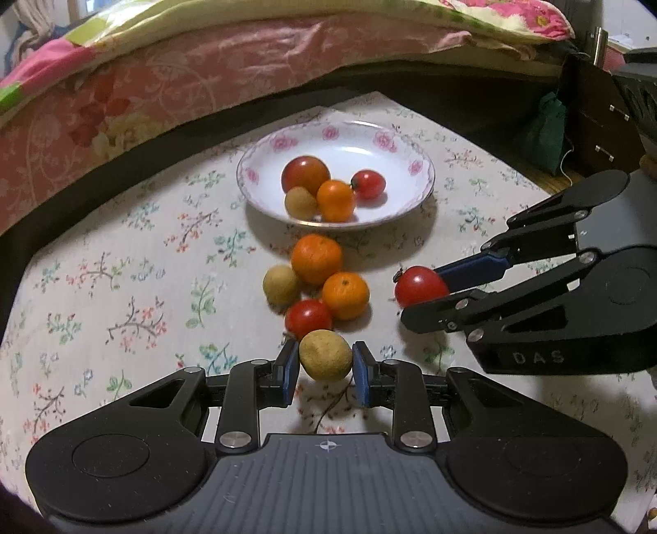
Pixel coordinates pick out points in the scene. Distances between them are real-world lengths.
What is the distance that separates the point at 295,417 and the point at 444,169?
11.39 inches

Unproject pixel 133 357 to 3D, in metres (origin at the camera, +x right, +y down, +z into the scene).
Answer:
(-0.136, 0.059, 0.179)

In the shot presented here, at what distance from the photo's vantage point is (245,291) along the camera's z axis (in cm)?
21.6

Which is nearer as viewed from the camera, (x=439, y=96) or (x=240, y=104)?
(x=240, y=104)

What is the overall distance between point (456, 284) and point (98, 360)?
0.835ft

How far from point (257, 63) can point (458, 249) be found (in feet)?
1.004

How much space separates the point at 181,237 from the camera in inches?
9.89

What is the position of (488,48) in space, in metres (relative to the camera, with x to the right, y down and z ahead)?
(0.347, -0.479, 0.447)

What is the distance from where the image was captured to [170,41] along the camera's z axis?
241mm

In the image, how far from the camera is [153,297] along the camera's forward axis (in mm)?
211

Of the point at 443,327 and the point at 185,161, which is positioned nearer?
the point at 443,327

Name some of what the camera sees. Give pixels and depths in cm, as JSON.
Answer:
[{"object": "white flowered plate", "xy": [349, 144], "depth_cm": 31.5}, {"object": "tan round fruit", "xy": [324, 354], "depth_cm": 13.1}, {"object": "tomato", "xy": [307, 318], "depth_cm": 17.6}, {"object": "flowered cloth", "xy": [122, 267], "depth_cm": 22.9}]

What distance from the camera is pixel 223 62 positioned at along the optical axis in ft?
0.912

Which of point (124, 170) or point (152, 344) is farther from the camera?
point (124, 170)

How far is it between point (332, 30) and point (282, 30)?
7.3 cm

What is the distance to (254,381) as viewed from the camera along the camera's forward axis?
89 mm

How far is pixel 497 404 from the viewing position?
0.238 ft

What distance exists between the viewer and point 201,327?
0.196 m
